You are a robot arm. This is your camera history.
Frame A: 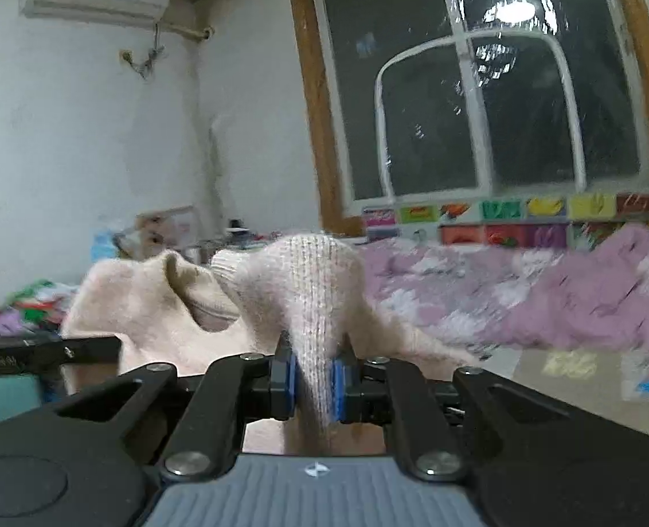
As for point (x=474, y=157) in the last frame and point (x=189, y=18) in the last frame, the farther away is point (x=189, y=18) in the last frame.
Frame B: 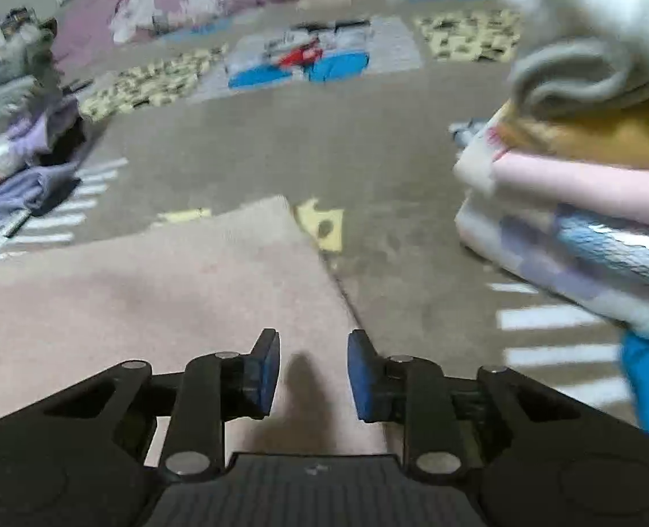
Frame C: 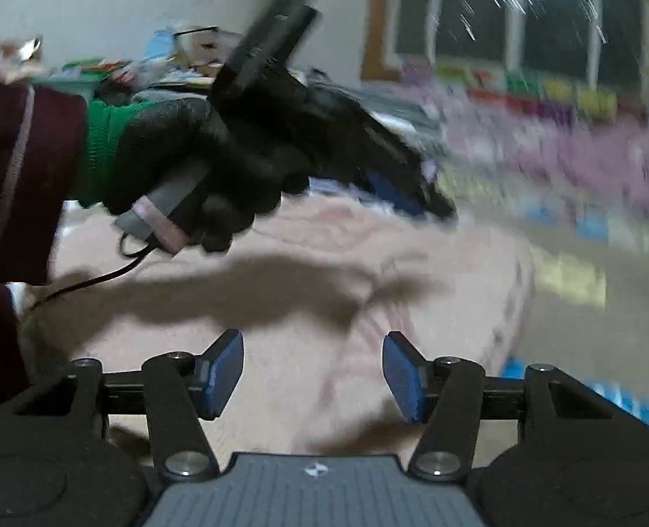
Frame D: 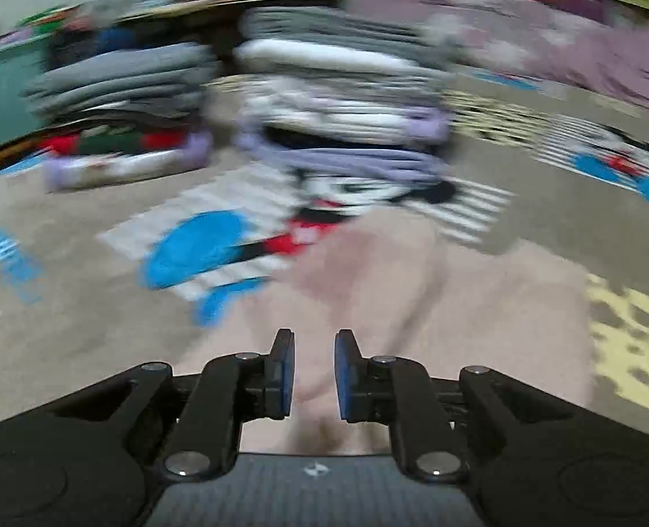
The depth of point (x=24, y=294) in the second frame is 0.8 feet.
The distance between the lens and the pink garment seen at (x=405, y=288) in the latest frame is 1.0 feet.
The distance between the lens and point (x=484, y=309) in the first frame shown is 4.0 feet.
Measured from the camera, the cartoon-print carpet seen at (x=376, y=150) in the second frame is 1.0 feet away.
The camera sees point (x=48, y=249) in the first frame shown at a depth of 5.1 feet.
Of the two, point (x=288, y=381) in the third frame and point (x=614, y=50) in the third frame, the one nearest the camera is point (x=288, y=381) in the third frame.
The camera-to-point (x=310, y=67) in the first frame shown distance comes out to 5.9 feet.
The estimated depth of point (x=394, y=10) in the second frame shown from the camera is 2.2 feet.
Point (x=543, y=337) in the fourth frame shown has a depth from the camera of 0.8 feet.
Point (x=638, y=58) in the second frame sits 0.3 feet from the camera.
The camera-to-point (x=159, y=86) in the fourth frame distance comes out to 1.5 feet.
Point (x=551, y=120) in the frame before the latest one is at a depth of 5.1 feet.
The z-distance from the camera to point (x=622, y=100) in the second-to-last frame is 4.4 feet.
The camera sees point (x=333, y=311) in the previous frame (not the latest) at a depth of 1.0 feet.
